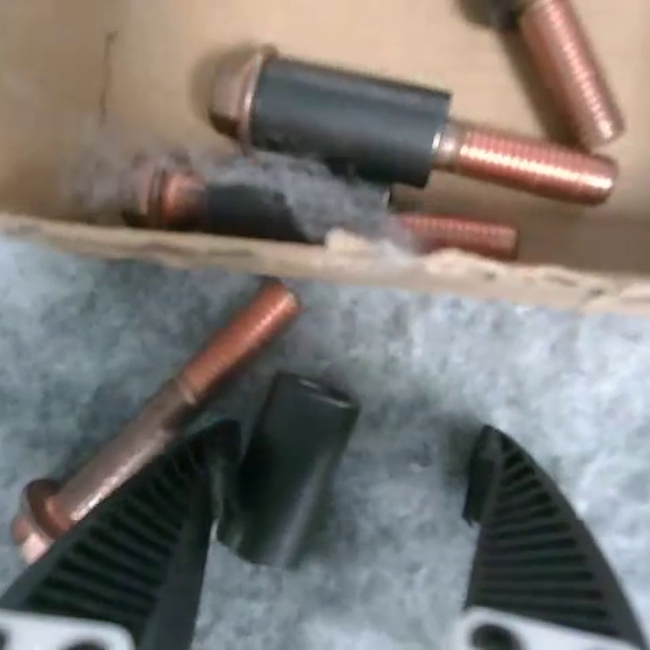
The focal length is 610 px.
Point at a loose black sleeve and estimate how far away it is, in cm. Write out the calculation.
Location: (293, 467)
Opposite edges: (252, 563), (319, 384)
Apparent span = √((319 − 252)² + (563 − 384)²) = 191 px
Real span ≈ 3.7 cm
Depth = focal length × real span ÷ apparent span = 610 × 3.7 ÷ 191 = 11.8 cm
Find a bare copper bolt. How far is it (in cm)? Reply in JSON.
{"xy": [165, 413], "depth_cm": 12.4}
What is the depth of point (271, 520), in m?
0.119
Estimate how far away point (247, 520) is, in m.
0.120
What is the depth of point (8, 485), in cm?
13.5
